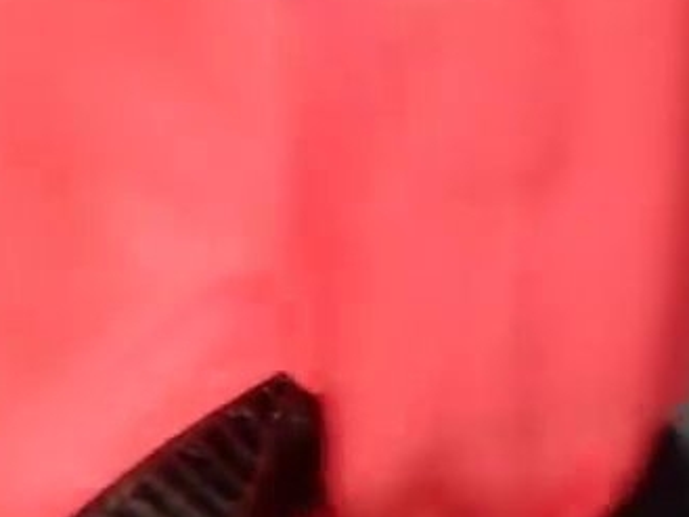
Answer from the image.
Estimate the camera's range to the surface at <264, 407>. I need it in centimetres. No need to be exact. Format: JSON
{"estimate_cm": 12}
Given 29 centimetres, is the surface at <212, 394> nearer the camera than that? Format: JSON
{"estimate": true}
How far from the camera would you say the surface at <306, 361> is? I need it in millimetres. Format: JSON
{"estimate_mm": 121}
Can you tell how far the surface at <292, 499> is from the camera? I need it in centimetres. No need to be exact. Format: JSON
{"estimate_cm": 12}
